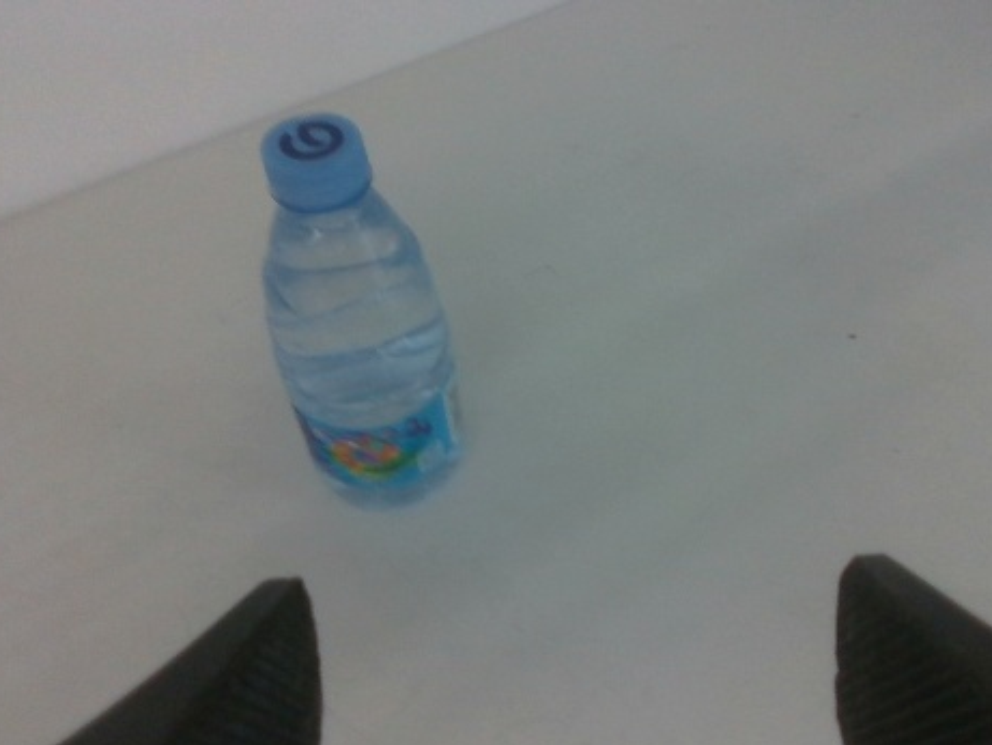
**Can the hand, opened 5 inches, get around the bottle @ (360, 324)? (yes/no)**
yes

